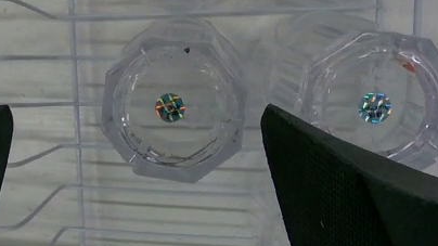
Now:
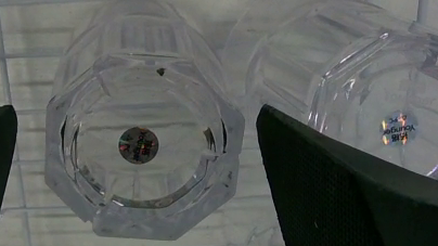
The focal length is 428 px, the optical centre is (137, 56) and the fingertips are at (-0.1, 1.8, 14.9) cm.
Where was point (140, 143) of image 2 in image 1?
[171, 106]
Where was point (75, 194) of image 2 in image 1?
[122, 141]
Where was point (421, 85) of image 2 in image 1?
[392, 72]
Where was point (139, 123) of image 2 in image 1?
[171, 90]
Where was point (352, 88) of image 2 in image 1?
[335, 71]
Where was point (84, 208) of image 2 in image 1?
[127, 152]
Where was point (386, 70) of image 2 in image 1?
[362, 58]
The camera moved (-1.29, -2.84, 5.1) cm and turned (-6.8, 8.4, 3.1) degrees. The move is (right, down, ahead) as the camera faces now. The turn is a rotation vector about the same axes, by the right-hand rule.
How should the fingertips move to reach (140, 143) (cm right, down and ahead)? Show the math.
Match in image 1: (171, 106)
Lens distortion: small
With the camera's turn undone = (171, 106) rotated by (6.8, -8.4, -3.1) degrees = (109, 55)
Shift in y = 55 - 143 = -88 px
Pixels from centre = 55 - 56 = -1 px
Depth = (focal length * move down - pixels from centre * move ahead) / shift = (428 * (-2.84) - (-1) * 5.1) / (-88) = (-1215.52 - (-5.1)) / (-88) = -1210.42 / (-88) = 13.8 cm
Right of the camera = (x - centre x) * depth / focal length = (140 - 137) * 13.8 / 428 = 0.1 cm
Down from the camera = (y - centre y) * depth / focal length = (143 - 56) * 13.8 / 428 = 2.8 cm
Offset = (right, down, depth) - fingertips = (0.1, 2.8, 13.8) - (-0.1, 1.8, 14.9) = (0.2, 1.0, -1.1) cm
Is that point where the fingertips would close? yes
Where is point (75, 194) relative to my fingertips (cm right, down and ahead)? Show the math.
Match in image 1: (122, 141)
Lens distortion: small
With the camera's turn undone = (122, 141) rotated by (6.8, -8.4, -3.1) degrees = (62, 92)
Shift in y = 92 - 194 = -102 px
Pixels from centre = 92 - 56 = 36 px
Depth = (focal length * move down - pixels from centre * move ahead) / shift = (428 * (-2.84) - 36 * 5.1) / (-102) = (-1215.52 - 183.6) / (-102) = -1399.12 / (-102) = 13.7 cm
Right of the camera = (x - centre x) * depth / focal length = (75 - 137) * 13.7 / 428 = -2.0 cm
Down from the camera = (y - centre y) * depth / focal length = (194 - 56) * 13.7 / 428 = 4.4 cm
Offset = (right, down, depth) - fingertips = (-2.0, 4.4, 13.7) - (-0.1, 1.8, 14.9) = (-1.9, 2.6, -1.2) cm
Is that point where the fingertips would close? maybe
